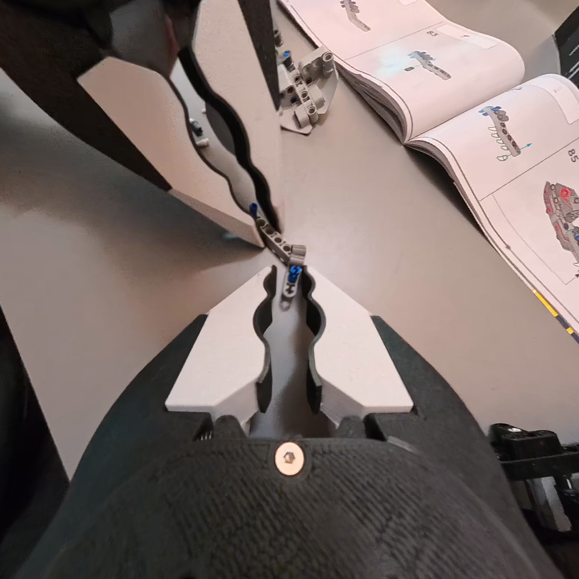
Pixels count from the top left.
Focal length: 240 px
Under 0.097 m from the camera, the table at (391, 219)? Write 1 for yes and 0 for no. 0
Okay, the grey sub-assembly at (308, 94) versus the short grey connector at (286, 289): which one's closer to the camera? the short grey connector
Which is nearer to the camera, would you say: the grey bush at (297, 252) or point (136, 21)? point (136, 21)
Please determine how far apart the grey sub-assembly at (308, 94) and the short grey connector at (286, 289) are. 0.152 m
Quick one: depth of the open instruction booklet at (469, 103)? 0.193 m
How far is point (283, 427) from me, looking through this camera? 0.132 m
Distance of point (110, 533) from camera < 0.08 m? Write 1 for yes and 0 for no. 1
